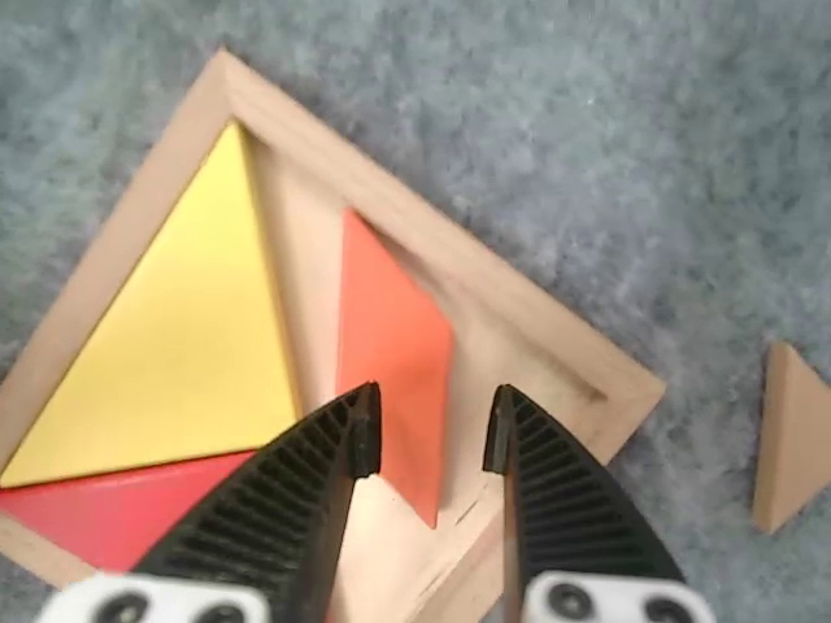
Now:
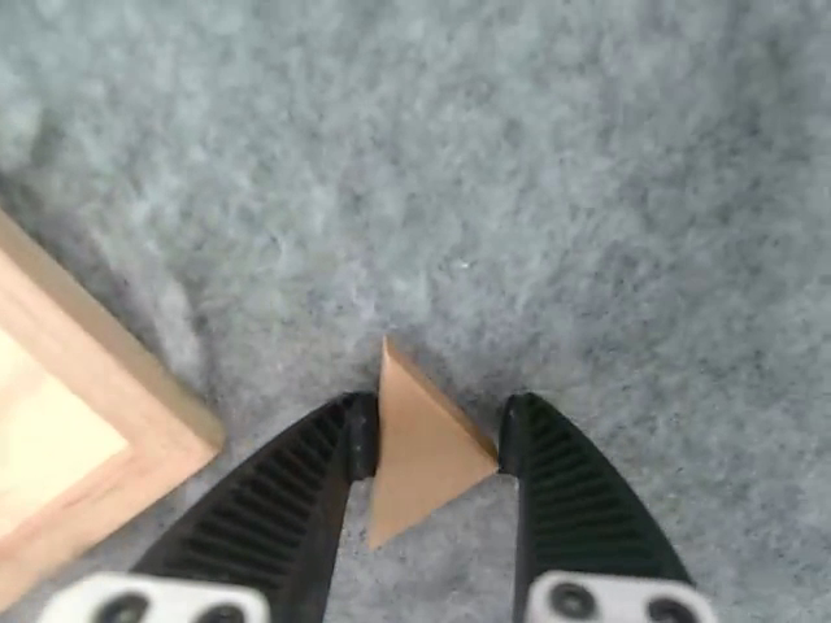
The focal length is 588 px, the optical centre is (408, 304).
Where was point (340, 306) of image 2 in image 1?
[769, 319]
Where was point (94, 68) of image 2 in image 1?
[582, 205]
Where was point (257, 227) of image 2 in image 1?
[700, 278]
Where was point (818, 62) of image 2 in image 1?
out of view
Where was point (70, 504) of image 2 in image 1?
hidden
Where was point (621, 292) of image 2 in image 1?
out of view
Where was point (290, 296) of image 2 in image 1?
[731, 321]
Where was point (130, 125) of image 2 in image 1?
[608, 234]
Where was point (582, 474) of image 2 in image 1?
on the gripper
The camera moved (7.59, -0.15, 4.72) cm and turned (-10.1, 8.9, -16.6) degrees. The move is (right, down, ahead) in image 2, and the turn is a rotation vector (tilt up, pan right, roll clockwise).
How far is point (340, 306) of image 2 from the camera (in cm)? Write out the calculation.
Same point in image 1: (769, 319)
Lens distortion: small
With the camera's turn undone = (769, 319) rotated by (10.1, -8.9, 16.6) degrees = (650, 301)
Shift in x = 650 - 340 = 310 px
Pixels from centre = 650 - 408 = 242 px
Depth = (focal length * move right - pixels from centre * move ahead) / shift = (588 * 7.59 - 242 * 4.72) / 310 = (4462.92 - 1142.24) / 310 = 3320.68 / 310 = 10.7 cm
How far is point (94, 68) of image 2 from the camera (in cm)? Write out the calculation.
Same point in image 1: (582, 205)
Lens distortion: small
With the camera's turn undone = (582, 205) rotated by (10.1, -8.9, 16.6) degrees = (528, 143)
Shift in x = 528 - 94 = 434 px
Pixels from centre = 528 - 408 = 120 px
Depth = (focal length * move right - pixels from centre * move ahead) / shift = (588 * 7.59 - 120 * 4.72) / 434 = (4462.92 - 566.4) / 434 = 3896.52 / 434 = 9.0 cm
